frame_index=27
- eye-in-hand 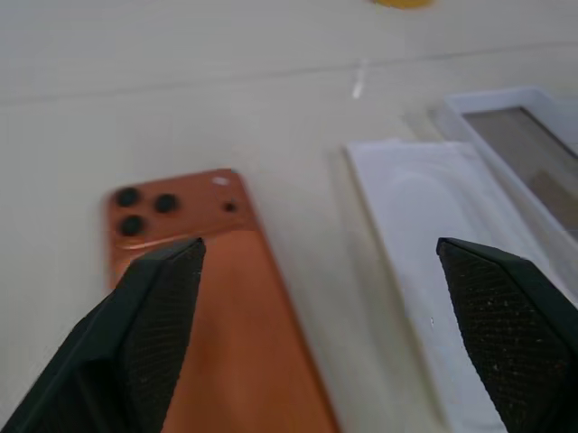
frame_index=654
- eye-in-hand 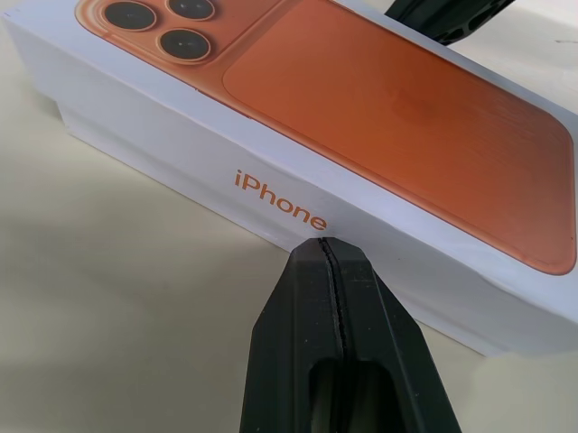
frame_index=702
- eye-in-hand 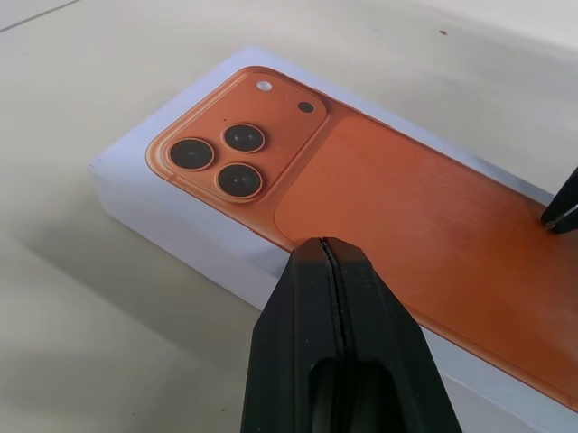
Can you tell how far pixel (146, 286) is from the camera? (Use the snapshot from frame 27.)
2.6 in
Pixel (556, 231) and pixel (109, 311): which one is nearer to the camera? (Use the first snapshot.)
Pixel (109, 311)
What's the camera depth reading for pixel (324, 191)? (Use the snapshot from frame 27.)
8.5 in
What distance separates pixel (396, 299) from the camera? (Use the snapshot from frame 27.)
6.8 in
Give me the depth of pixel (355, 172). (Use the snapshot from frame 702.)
4.8 in
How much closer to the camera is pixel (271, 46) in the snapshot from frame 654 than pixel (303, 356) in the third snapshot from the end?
1.4 in
